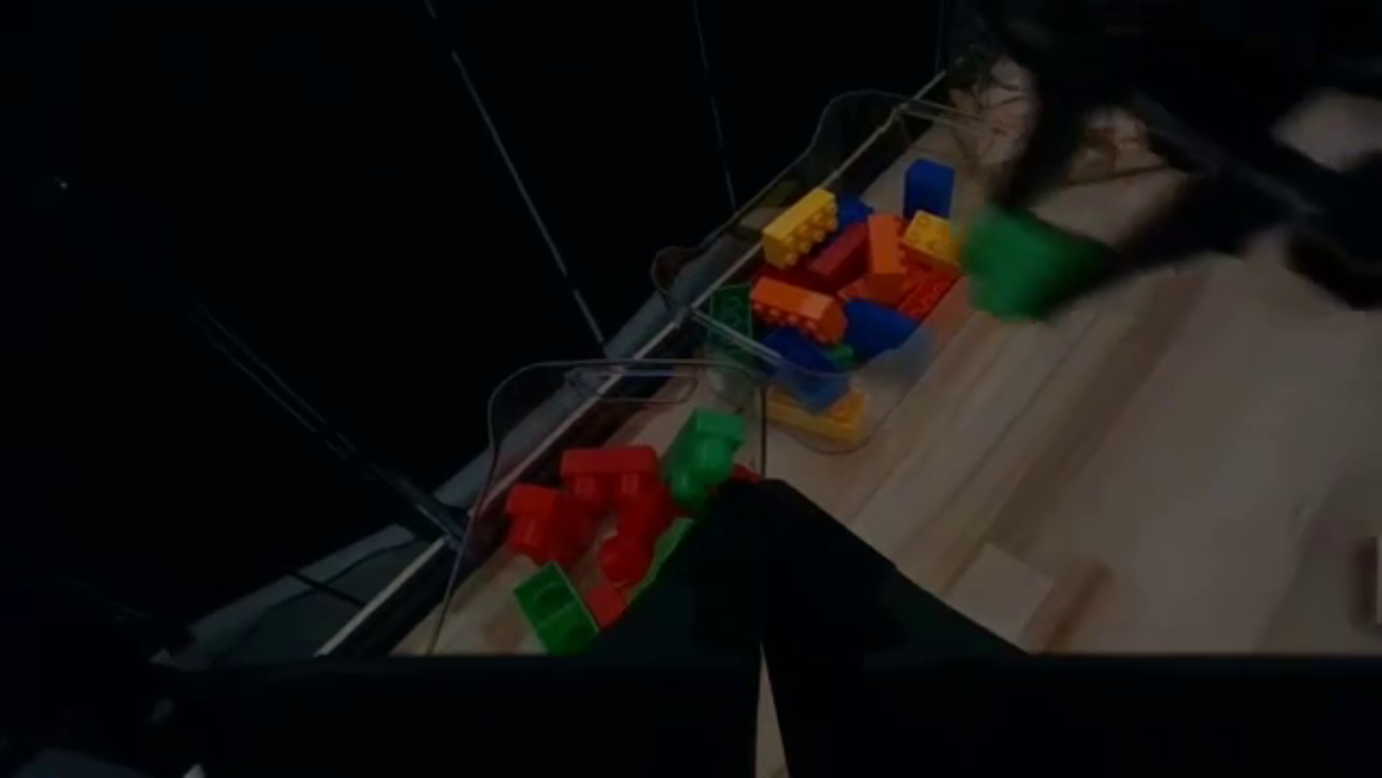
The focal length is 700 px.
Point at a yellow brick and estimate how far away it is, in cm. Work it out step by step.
Position in the image: (804, 225)
Edge pixels: (765, 258), (834, 199)
Apparent size = √((834 - 765)² + (258 - 199)²) = 91 px
Real size ≈ 7.4 cm
Distance = focal length · real size / apparent size = 700 · 7.4 / 91 = 56.9 cm
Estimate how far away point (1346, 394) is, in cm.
44.2
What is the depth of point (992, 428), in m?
0.475
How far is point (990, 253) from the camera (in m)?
0.275
